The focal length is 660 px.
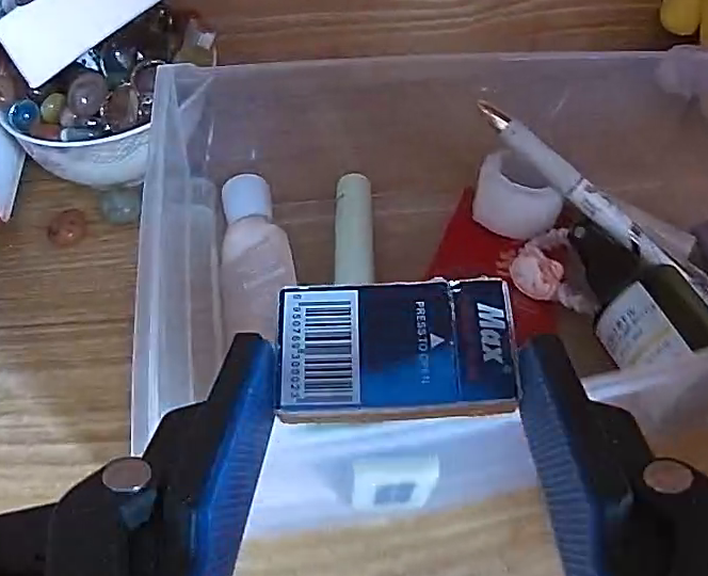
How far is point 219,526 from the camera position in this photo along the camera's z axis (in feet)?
0.27

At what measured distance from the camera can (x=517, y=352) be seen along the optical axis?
0.412ft

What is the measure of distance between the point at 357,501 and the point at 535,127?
0.19 metres

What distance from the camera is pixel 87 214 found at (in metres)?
0.29

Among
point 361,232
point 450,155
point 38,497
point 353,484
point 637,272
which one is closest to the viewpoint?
point 353,484

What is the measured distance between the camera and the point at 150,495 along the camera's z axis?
81 mm

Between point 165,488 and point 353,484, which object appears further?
point 353,484

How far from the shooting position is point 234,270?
0.26m

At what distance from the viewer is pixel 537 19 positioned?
0.37m

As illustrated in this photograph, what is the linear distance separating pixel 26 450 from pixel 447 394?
17.6 cm

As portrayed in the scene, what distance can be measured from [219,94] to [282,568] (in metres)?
0.18

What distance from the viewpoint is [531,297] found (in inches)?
9.96

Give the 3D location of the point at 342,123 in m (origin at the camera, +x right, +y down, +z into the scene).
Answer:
(-0.005, -0.069, 0.271)

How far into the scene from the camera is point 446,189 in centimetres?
30.6

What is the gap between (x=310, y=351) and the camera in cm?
12.7

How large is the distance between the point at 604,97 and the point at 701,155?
0.07 meters

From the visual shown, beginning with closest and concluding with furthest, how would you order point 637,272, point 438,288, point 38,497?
point 438,288, point 38,497, point 637,272

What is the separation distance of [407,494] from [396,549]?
0.084 feet

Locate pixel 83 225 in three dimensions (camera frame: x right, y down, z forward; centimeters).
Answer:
(-12.7, -2.6, 28.8)

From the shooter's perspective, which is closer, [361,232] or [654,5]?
[361,232]

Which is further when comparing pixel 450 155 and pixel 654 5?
pixel 654 5

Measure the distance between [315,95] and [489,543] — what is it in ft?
0.60

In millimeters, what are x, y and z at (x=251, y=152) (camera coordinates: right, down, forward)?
(-45, -58, 276)
